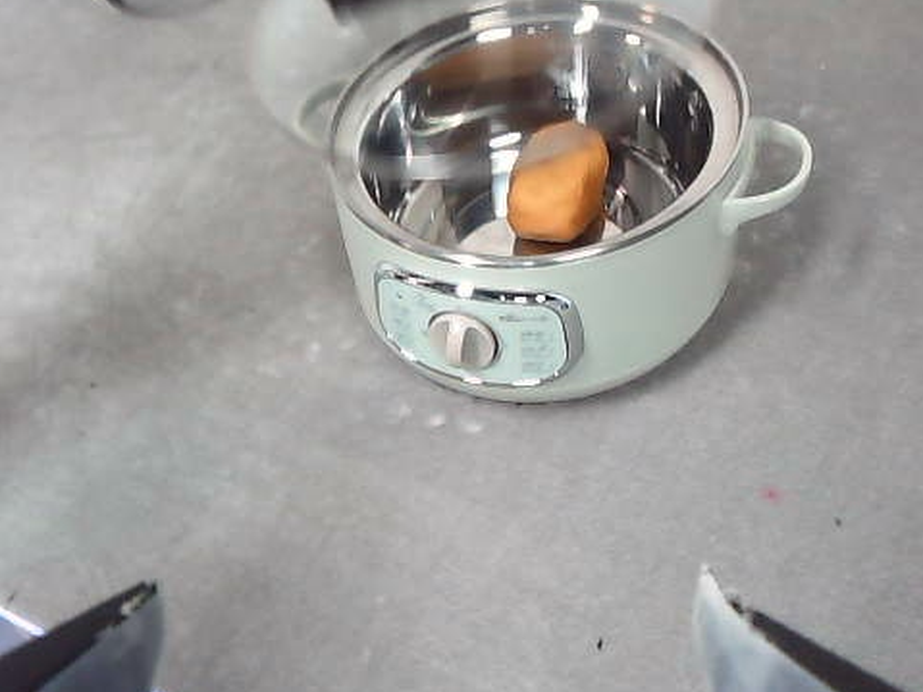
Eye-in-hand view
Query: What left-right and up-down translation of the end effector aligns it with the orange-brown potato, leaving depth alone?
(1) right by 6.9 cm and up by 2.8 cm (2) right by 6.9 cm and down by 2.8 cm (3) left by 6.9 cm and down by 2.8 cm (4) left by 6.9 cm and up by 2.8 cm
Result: (1) right by 6.9 cm and up by 2.8 cm
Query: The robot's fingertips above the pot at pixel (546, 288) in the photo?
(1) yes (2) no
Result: (2) no
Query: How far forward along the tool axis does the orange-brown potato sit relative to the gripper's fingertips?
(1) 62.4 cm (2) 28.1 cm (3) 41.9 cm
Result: (3) 41.9 cm
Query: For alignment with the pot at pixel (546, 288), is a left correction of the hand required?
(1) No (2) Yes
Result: (1) No
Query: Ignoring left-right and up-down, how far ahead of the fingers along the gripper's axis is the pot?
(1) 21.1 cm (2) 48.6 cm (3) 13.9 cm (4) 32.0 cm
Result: (4) 32.0 cm
